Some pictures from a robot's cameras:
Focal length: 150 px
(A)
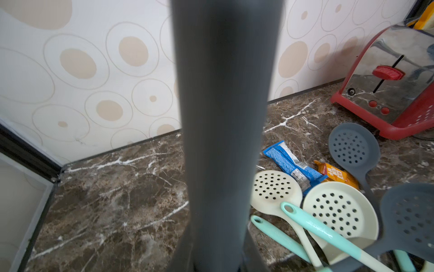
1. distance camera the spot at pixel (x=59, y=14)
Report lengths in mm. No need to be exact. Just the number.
264
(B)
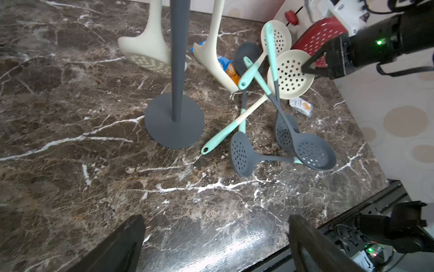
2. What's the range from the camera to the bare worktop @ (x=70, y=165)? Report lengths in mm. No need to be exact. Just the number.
275
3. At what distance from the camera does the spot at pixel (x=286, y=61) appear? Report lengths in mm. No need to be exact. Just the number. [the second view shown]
363
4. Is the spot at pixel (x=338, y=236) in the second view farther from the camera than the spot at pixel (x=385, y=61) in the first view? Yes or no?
Yes.
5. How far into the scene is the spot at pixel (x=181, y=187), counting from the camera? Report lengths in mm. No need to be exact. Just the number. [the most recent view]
321
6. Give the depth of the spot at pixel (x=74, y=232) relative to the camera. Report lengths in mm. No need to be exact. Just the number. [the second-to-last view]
299
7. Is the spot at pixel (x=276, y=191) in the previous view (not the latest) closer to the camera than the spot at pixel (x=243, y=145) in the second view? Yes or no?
Yes.
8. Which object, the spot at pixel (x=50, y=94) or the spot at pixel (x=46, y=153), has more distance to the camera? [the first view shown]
spot at pixel (x=46, y=153)
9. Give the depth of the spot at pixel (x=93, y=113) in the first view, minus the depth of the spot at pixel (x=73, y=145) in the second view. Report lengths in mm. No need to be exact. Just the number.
98
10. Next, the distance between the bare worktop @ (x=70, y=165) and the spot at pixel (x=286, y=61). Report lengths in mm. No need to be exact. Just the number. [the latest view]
492
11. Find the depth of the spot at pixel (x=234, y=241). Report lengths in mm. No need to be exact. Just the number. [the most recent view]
318
